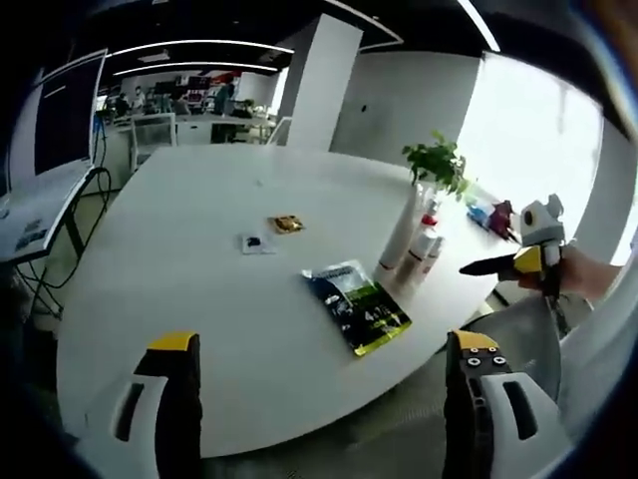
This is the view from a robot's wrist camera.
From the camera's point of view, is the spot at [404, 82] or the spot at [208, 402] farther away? The spot at [404, 82].
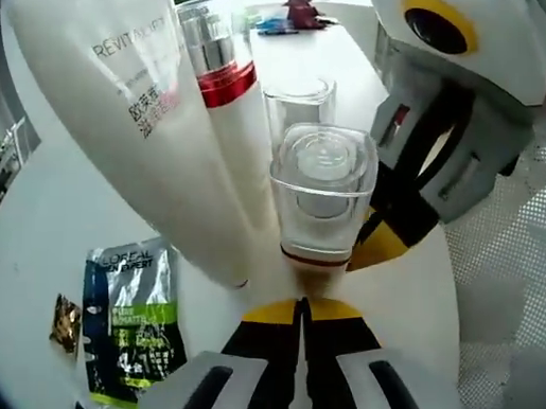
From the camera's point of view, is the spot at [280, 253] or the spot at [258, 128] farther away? The spot at [280, 253].
